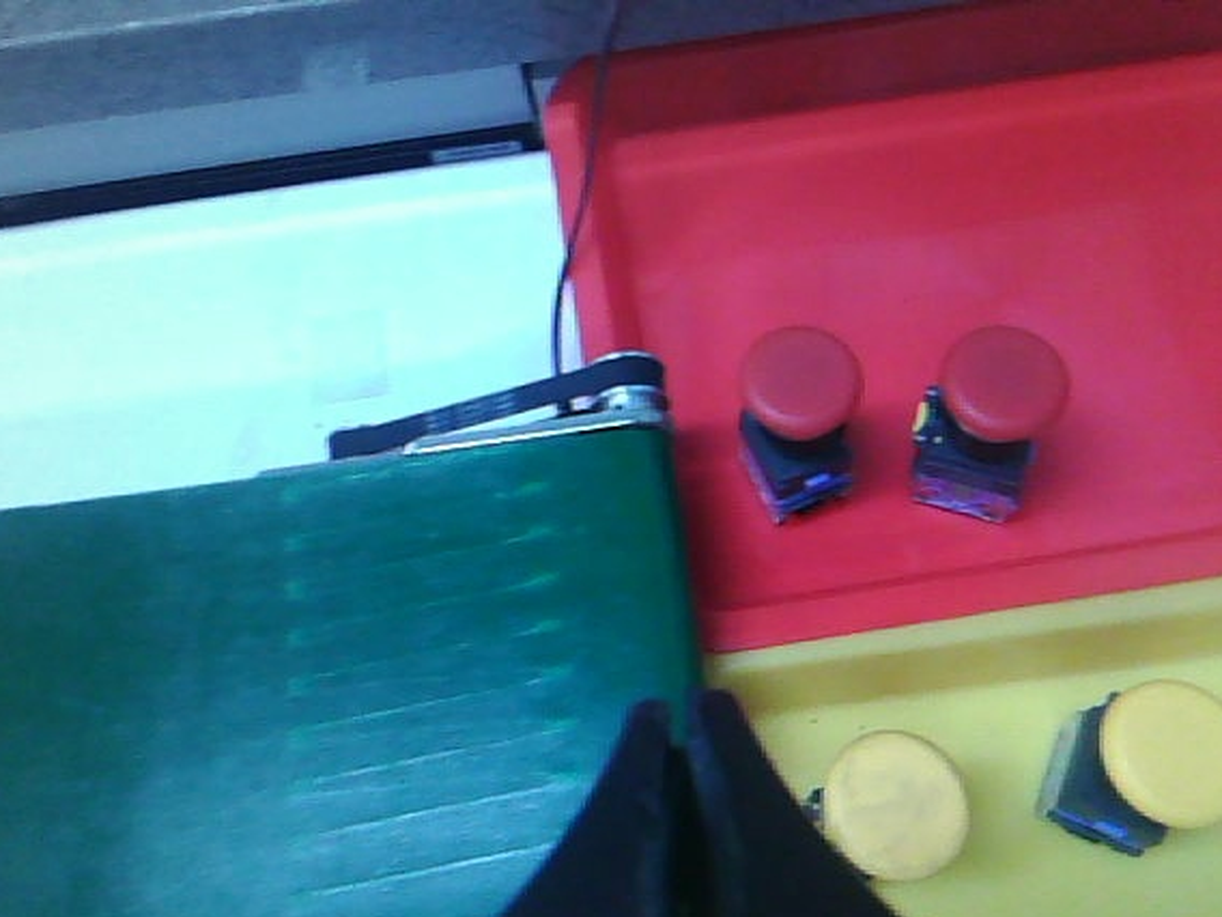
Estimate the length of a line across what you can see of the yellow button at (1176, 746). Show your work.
Actual size ≈ 3.8 cm
Edge pixels: (1176, 681), (1176, 827)
Size in the image = 827 - 681 = 146 px
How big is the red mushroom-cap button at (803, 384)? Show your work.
Actual size ≈ 3.7 cm
Edge pixels: (741, 384), (861, 384)
Size in the image = 861 - 741 = 120 px
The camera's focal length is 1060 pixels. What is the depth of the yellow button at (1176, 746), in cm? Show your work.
Depth = focal length * actual size / size in the image = 1060 * 3.8 / 146 = 27.6 cm
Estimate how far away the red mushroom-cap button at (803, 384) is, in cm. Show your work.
Depth = focal length * actual size / size in the image = 1060 * 3.7 / 120 = 32.7 cm
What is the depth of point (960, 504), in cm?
38.2
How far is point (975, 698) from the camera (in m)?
0.362
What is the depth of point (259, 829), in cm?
29.1
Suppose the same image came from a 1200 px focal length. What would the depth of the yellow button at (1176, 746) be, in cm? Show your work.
Depth = focal length * actual size / size in the image = 1200 * 3.8 / 146 = 31.2 cm
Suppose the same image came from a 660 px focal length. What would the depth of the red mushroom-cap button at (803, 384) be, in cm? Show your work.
Depth = focal length * actual size / size in the image = 660 * 3.7 / 120 = 20.4 cm
